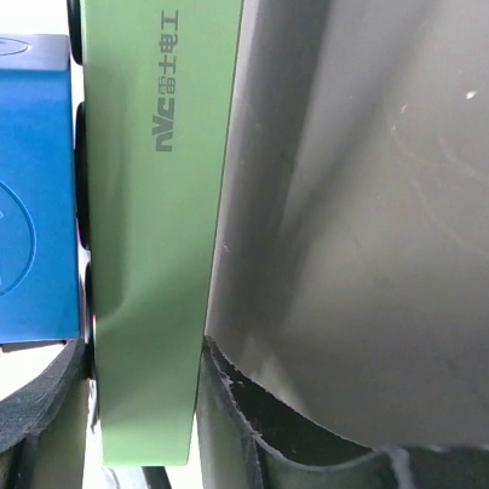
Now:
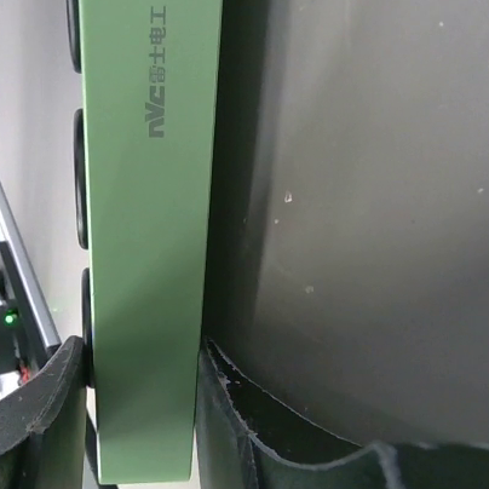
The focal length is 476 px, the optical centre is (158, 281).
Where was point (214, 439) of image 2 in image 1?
on the gripper
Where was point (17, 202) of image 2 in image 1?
hidden
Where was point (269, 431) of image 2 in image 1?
on the gripper
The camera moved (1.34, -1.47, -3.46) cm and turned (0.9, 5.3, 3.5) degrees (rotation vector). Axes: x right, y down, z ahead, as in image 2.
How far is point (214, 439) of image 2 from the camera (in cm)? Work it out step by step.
In image 1: it moves with the camera, so can't triangulate
Depth by eye ~ 10.4 cm
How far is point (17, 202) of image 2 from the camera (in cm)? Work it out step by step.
In image 1: hidden, so can't triangulate
Depth by eye ~ 39.6 cm
